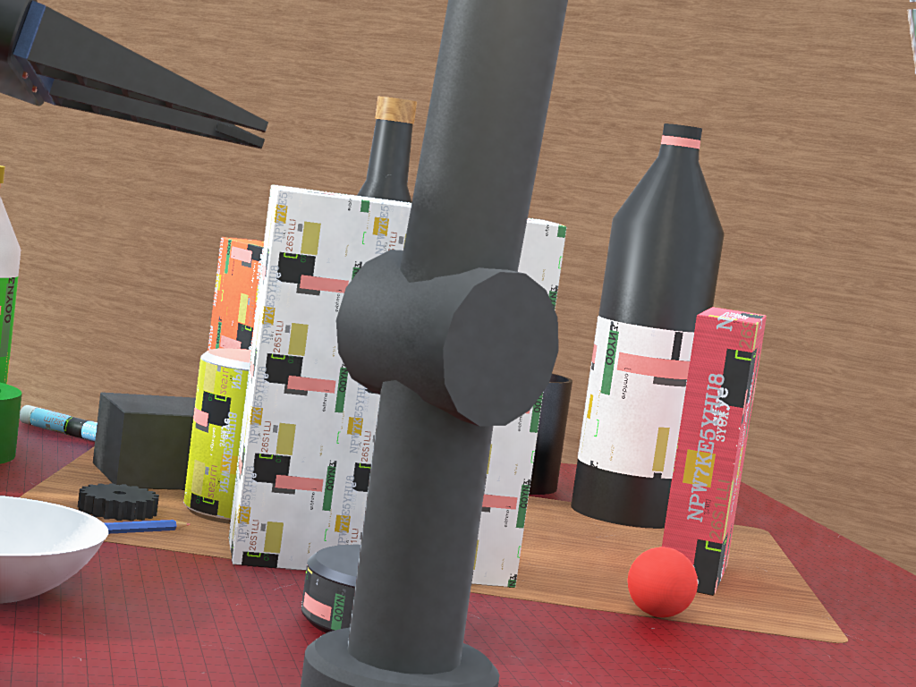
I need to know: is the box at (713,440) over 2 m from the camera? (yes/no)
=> no
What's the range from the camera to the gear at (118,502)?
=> 1.028 m
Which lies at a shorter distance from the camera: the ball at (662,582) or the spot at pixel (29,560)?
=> the spot at pixel (29,560)
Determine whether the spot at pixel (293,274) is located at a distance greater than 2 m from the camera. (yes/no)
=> no
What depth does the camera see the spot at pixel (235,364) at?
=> 1.047 m
